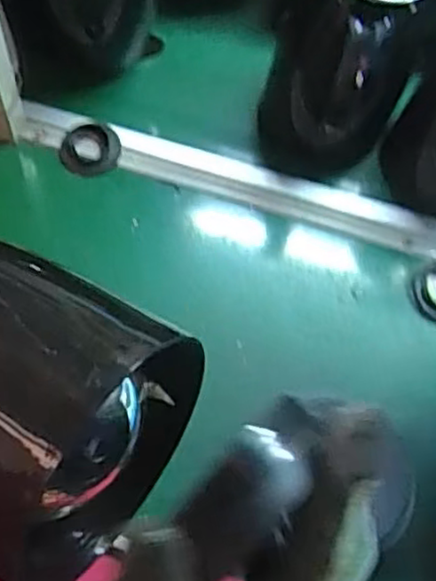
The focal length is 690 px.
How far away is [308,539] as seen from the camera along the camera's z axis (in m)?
0.262

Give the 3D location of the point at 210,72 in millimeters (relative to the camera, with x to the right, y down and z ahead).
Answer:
(-9, -240, 745)

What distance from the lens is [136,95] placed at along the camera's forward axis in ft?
2.395

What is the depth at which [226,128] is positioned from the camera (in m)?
0.730

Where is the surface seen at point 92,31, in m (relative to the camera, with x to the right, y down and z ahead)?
(-0.128, -0.266, 0.680)

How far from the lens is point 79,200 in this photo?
2.228 ft

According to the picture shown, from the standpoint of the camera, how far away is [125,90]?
73.0 centimetres

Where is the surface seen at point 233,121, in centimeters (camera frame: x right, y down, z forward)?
(1.5, -18.1, 72.9)

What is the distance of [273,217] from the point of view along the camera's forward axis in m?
0.694

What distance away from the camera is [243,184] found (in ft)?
2.286

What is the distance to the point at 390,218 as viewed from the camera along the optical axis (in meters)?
0.697

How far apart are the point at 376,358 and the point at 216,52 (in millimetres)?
366

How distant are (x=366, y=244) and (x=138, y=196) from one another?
228mm

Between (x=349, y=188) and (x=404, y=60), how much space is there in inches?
5.51

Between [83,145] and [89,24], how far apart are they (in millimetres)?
122

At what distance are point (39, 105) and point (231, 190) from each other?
0.721 feet

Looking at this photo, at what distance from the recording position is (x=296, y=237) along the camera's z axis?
0.691 metres

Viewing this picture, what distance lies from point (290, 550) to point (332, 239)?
0.461 m
